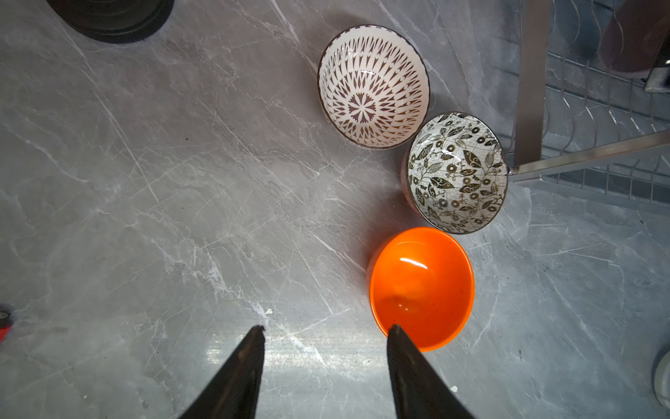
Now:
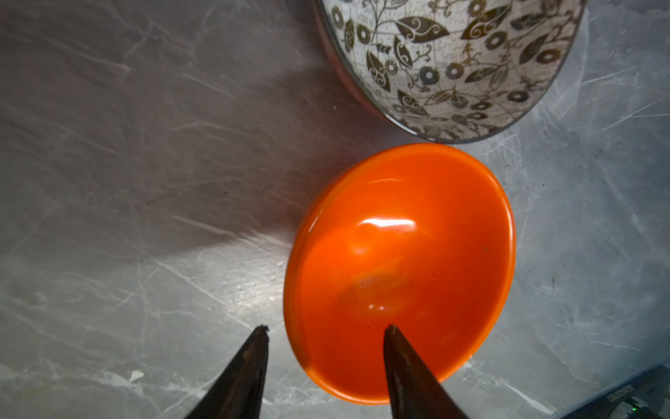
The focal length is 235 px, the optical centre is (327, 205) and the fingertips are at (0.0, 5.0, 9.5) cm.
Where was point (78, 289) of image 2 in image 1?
[266, 256]
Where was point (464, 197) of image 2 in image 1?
[451, 259]
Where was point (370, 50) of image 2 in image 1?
[417, 187]
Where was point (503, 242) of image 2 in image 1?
[469, 288]
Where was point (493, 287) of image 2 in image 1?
[461, 311]
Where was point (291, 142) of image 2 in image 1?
[371, 216]
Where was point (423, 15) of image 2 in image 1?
[443, 178]
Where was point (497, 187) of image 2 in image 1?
[466, 259]
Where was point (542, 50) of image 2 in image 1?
[490, 206]
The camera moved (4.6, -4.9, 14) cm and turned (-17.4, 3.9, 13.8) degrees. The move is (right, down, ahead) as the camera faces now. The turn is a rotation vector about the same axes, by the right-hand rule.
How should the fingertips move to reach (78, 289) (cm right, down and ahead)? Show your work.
In image 1: (266, 256)
Lens distortion: small
Without the rotation = (266, 256) rotated by (17.4, -3.9, -13.8) degrees = (256, 200)
Disparity in x = 256 − 78 = 178 px
Pixels from centre = 256 − 327 = -71 px
Depth = (focal length × move right − pixels from centre × move ahead) / disparity = (235 × 4.6 − (-71) × 14) / 178 = (1081 − (-994)) / 178 = 2075 / 178 = 11.7 cm
Right of the camera ≈ -12.4 cm
Down from the camera ≈ 3.9 cm
Offset = (right, down, depth) − fingertips = (-12.4, 3.9, 11.7) − (0.0, 5.0, 9.5) = (-12.4, -1.1, 2.2) cm
Would closing now pinch that exact spot? no
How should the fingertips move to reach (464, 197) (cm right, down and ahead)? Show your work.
In image 1: (451, 259)
Lens distortion: small, but non-square pixels can throw off triangulation
Depth by eye ≈ 11.0 cm
Right of the camera = (x − centre x) × depth / focal length = (464 − 327) × 11.0 / 235 = 6.4 cm
Down from the camera = (y − centre y) × depth / focal length = (197 − 205) × 11.0 / 235 = -0.4 cm
Offset = (right, down, depth) − fingertips = (6.4, -0.4, 11.0) − (0.0, 5.0, 9.5) = (6.4, -5.4, 1.5) cm
Would closing now pinch that exact spot? no
